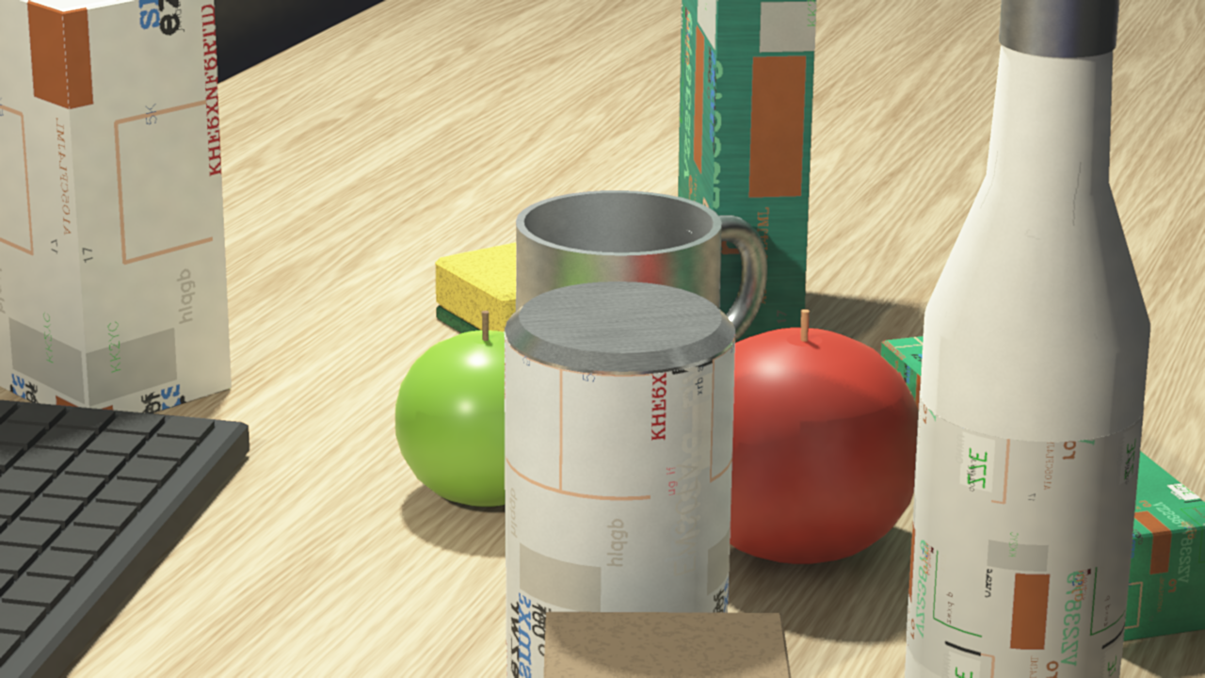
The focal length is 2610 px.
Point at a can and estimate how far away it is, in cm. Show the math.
Position in the image: (615, 457)
Endpoints: (619, 282), (619, 611)
Apparent span = 611 − 282 = 329 px
Actual span ≈ 9.7 cm
Depth = focal length × actual span ÷ apparent span = 2610 × 9.7 ÷ 329 = 77.0 cm
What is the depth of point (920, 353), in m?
0.954
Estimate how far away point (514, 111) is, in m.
1.378
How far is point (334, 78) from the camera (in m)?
1.436
